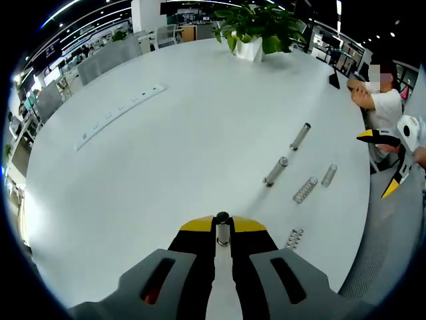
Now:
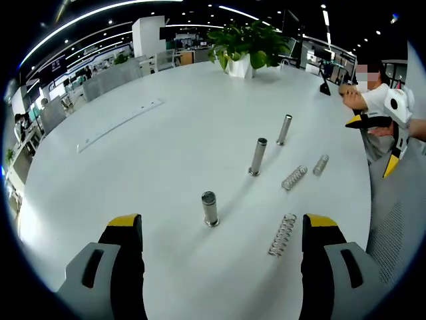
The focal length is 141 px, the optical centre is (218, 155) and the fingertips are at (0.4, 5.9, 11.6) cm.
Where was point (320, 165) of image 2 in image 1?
[329, 175]
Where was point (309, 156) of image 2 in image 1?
[319, 164]
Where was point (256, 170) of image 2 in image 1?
[271, 181]
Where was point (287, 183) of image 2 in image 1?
[299, 196]
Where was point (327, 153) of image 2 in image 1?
[336, 161]
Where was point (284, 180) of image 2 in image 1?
[296, 193]
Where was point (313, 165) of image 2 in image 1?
[322, 175]
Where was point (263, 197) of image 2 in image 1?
[276, 209]
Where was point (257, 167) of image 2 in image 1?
[272, 179]
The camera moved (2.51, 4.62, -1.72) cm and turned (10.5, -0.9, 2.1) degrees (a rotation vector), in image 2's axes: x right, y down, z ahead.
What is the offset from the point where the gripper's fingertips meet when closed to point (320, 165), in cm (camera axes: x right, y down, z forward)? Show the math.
Match in image 1: (329, 175)
Lens distortion: too large to triangulate
Estimated depth ≈ 19.3 cm
Right of the camera ≈ 17.2 cm
Down from the camera ≈ 1.6 cm
From the fingertips = (right, down, depth) - fingertips = (17.2, 1.6, 19.3) - (0.4, 5.9, 11.6) = (16.8, -4.3, 7.7) cm
Between the fingers? no
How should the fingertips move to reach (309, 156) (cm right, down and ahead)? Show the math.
Match in image 1: (319, 164)
Lens distortion: large, but it mostly cancels out here
With the camera's turn undone = (319, 164) rotated by (-10.5, 0.9, -2.1) degrees = (326, 187)
Parallax in y = 187 - 156 = 31 px
Pixels from centre = 187 - 155 = 32 px
Depth = (focal length × move down - pixels from centre × move ahead) / parallax = (141 × 4.62 - 32 × (-1.72)) / 31 = (651.42 - (-55.04)) / 31 = 706.46 / 31 = 22.8 cm
Right of the camera ≈ 17.1 cm
Down from the camera ≈ 0.1 cm
From the fingertips = (right, down, depth) - fingertips = (17.1, 0.1, 22.8) - (0.4, 5.9, 11.6) = (16.7, -5.8, 11.2) cm
Between the fingers? no
